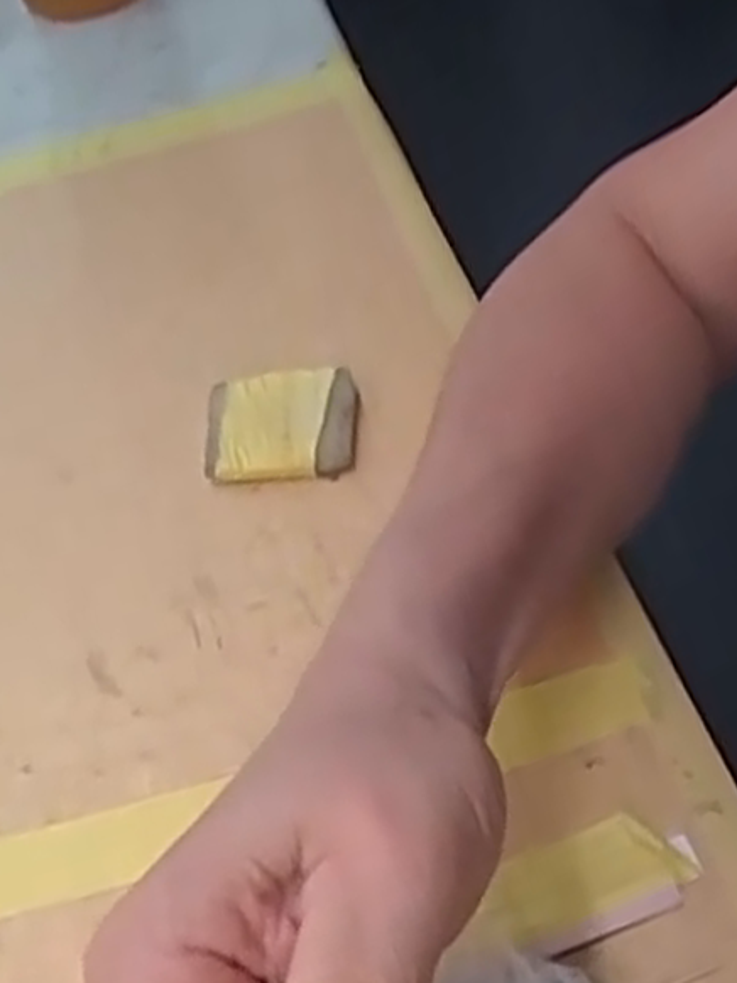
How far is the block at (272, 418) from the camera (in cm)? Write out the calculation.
Edge pixels: (208, 425), (357, 425)
Physical size ≈ 5.2 cm
Apparent size = 357 − 208 = 149 px
Focal length ≈ 1260 px
Distance = focal length × physical size ÷ apparent size = 1260 × 5.2 ÷ 149 = 44.0 cm
